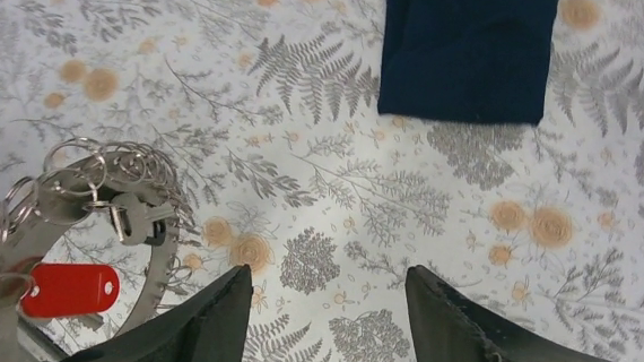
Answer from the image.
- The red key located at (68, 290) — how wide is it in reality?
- 2.3 centimeters
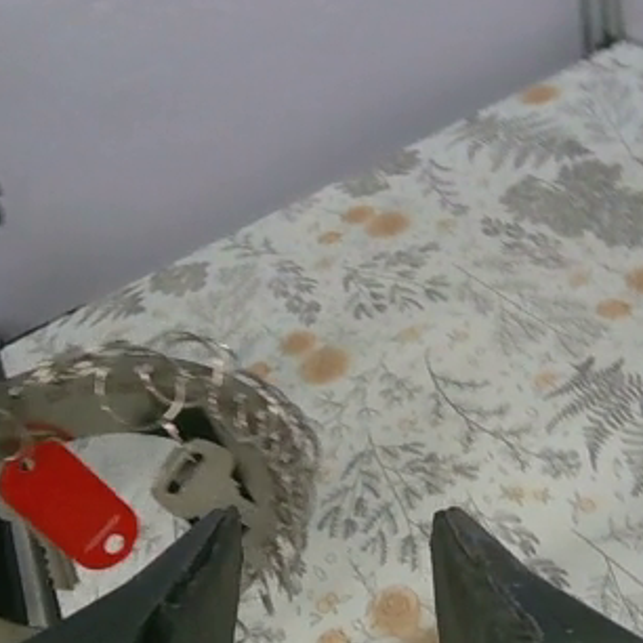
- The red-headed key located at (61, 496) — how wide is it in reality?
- 2.3 centimeters
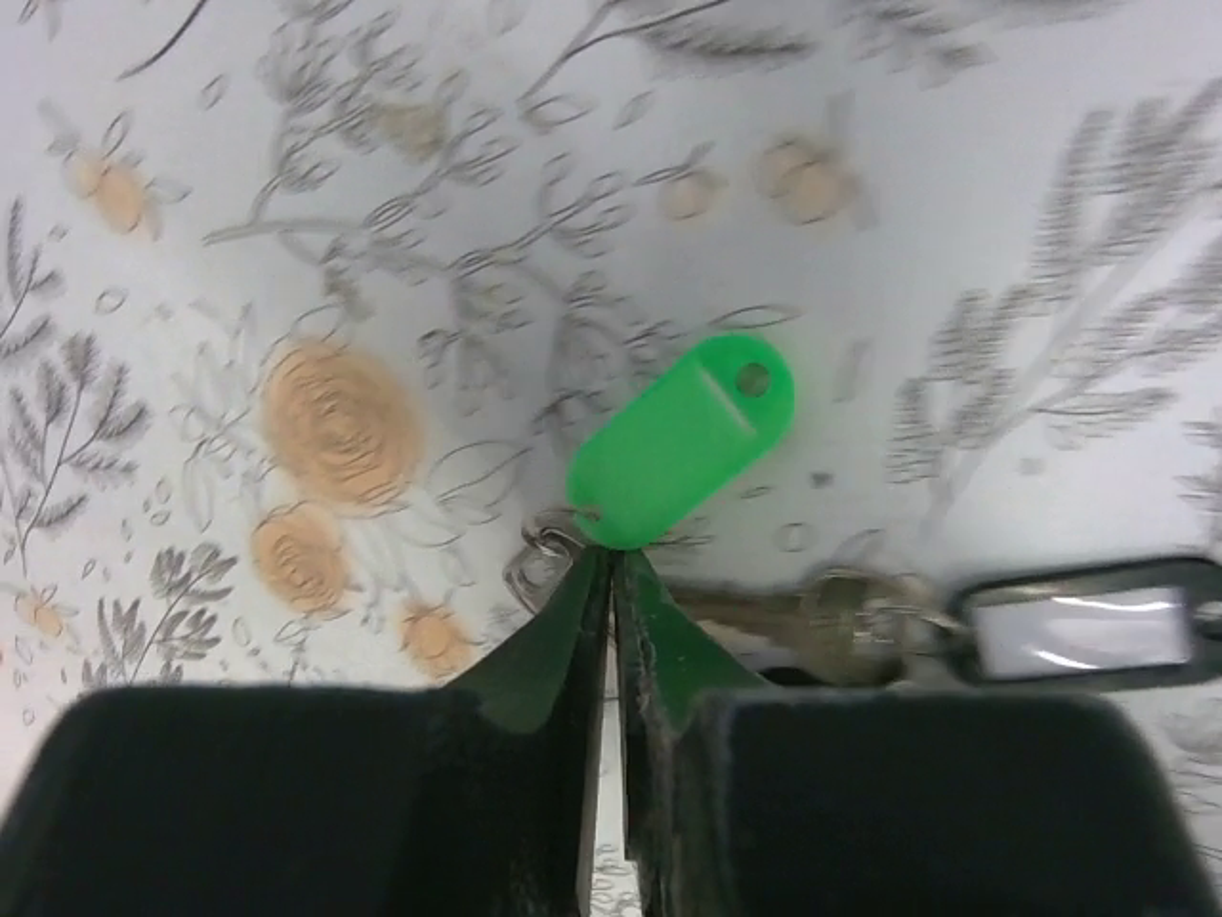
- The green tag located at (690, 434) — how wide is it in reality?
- 2.2 centimeters
